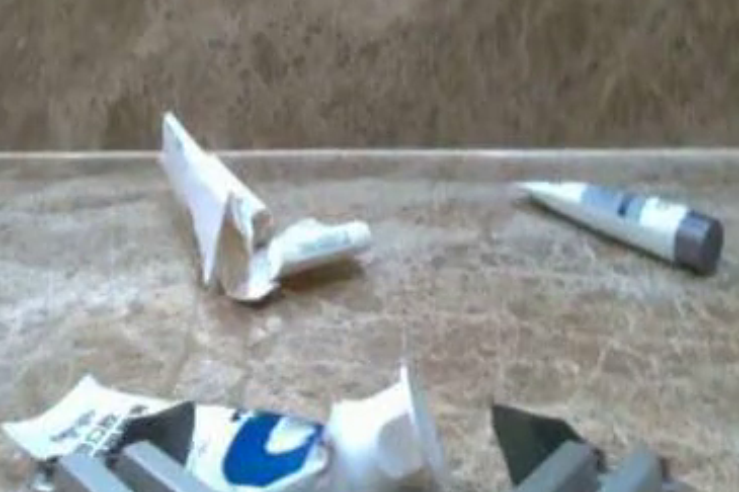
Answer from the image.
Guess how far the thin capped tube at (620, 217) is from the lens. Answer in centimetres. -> 34.8 cm
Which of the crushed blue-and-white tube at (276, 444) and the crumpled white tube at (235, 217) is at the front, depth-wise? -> The crushed blue-and-white tube
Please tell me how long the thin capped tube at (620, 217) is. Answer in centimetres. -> 9.0 cm
